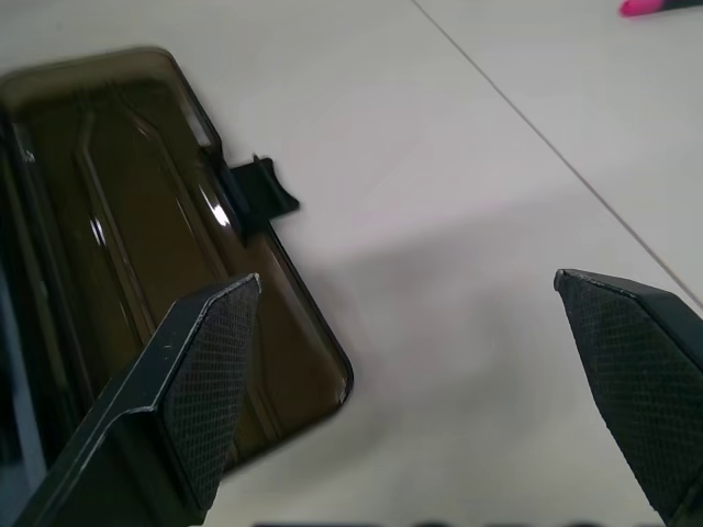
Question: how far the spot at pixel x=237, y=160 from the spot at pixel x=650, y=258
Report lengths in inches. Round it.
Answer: 8 inches

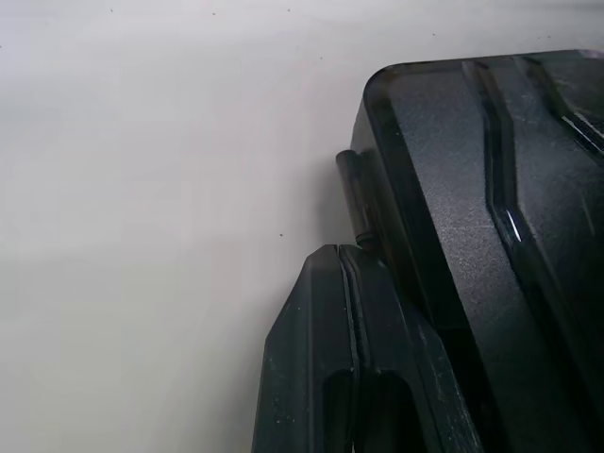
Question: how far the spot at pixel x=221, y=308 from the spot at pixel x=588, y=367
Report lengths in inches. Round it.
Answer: 3 inches

